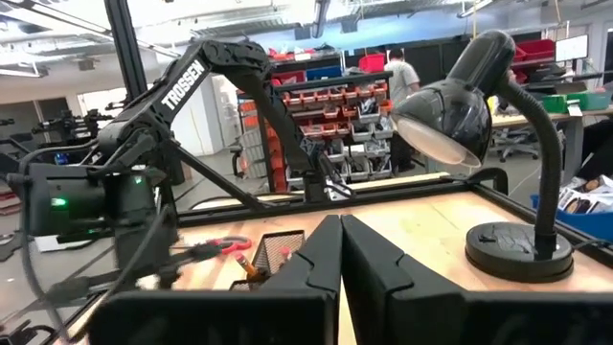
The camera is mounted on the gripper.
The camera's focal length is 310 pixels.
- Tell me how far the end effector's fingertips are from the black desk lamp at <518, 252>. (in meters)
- About 0.416 meters.
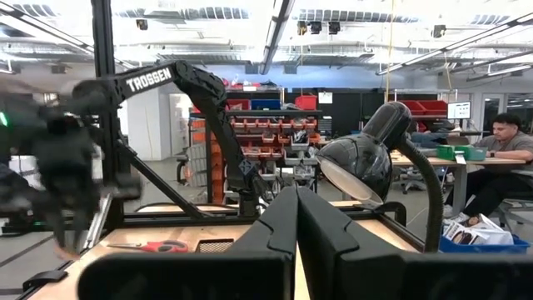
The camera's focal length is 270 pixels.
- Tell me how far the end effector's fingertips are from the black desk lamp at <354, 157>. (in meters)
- About 0.319 meters.
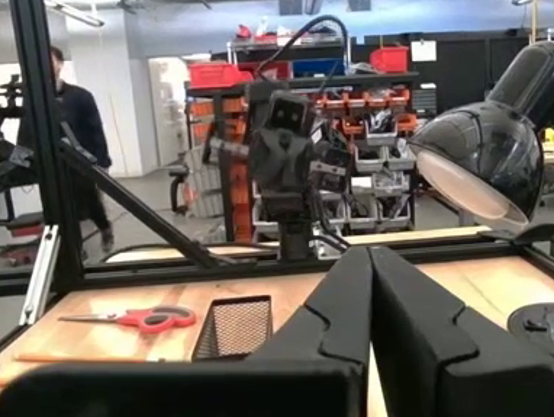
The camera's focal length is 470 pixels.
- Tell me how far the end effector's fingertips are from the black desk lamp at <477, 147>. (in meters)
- About 0.316 meters.
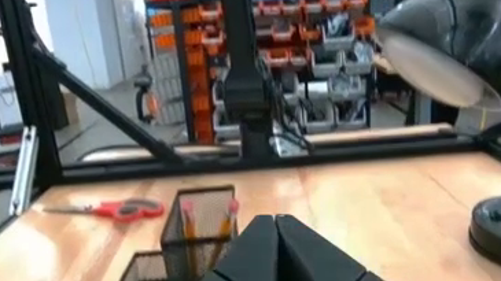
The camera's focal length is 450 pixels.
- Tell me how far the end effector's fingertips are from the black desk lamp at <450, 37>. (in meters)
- About 0.310 meters.
